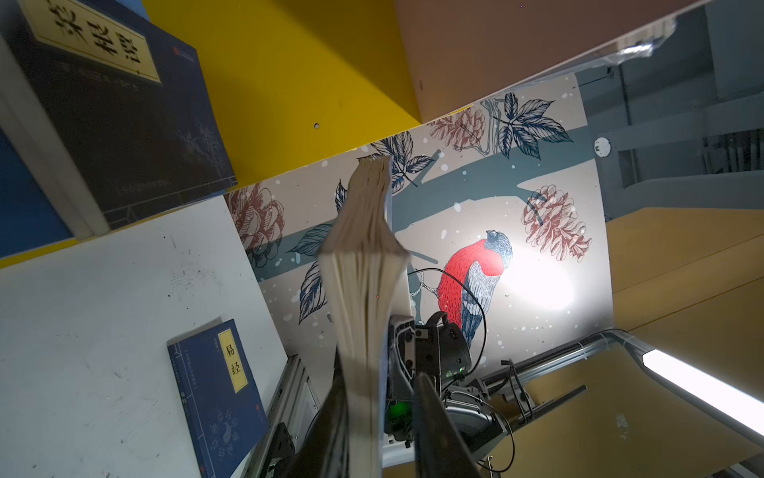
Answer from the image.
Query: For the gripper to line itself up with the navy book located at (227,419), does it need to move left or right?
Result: left
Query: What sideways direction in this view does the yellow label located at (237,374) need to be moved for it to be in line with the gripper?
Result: right
